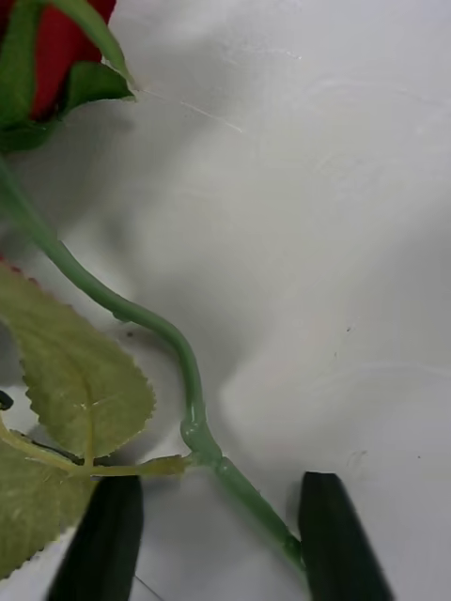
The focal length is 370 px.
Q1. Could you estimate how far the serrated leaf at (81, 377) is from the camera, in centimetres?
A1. Roughly 7.8 cm

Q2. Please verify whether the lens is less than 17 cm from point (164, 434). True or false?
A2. True

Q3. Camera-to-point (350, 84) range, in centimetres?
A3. Roughly 9.7 cm

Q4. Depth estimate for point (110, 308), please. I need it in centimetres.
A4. Roughly 9.7 cm

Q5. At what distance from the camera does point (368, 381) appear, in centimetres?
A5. Roughly 10.3 cm

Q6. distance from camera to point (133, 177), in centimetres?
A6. Roughly 9.7 cm

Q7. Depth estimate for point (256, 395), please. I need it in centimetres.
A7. Roughly 10.3 cm

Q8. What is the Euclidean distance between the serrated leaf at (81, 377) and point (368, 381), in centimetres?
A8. Roughly 7.6 cm

